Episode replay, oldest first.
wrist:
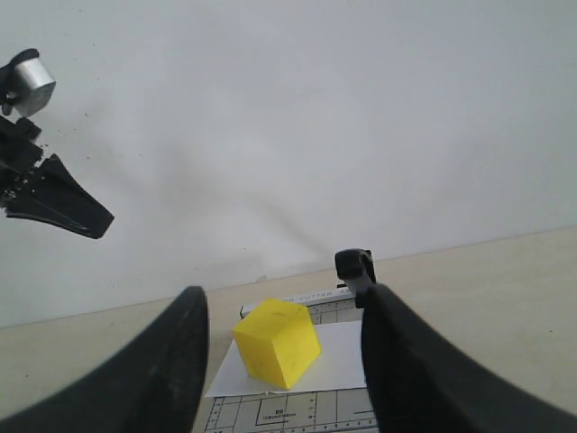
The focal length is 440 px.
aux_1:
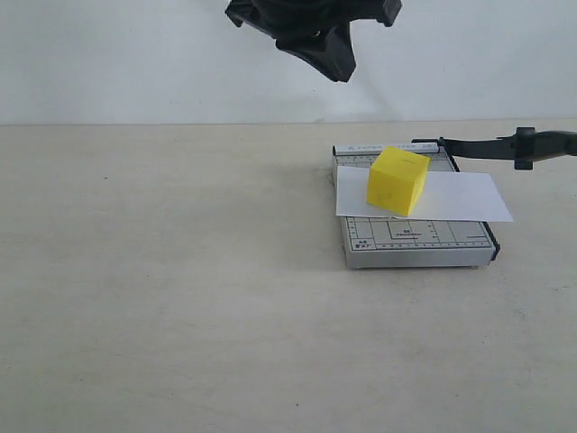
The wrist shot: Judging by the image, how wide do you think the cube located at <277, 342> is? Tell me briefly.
The cube located at <277, 342>: about 8.8 centimeters.
